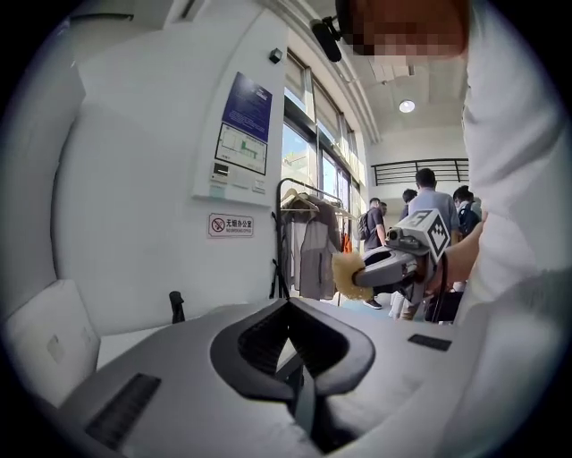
**Can you tell how far the no-smoking sign at (x=231, y=225) is from the camera? Report lengths in cm. Tell me briefly.**
Measured from the camera, the no-smoking sign at (x=231, y=225) is 65.2 cm away.

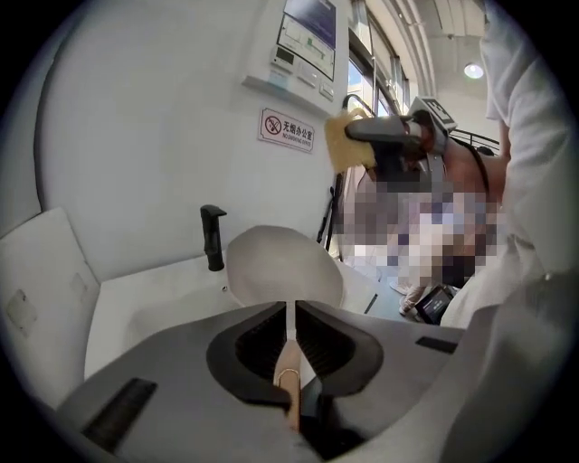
**Can you tell how far point (x=301, y=156) is from the camera? Report lengths in cm. Tell me briefly.**
Measured from the camera, point (x=301, y=156) is 50.3 cm away.

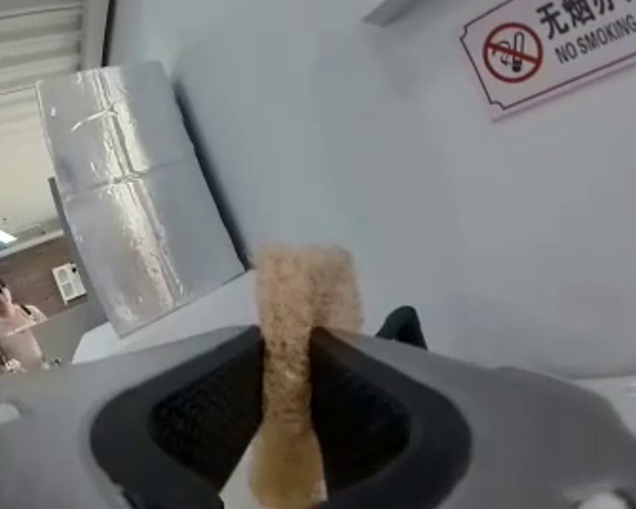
**Can you tell how far point (x=228, y=179) is from the camera? Report lengths in cm. Tell me briefly.**
Measured from the camera, point (x=228, y=179) is 70.3 cm away.

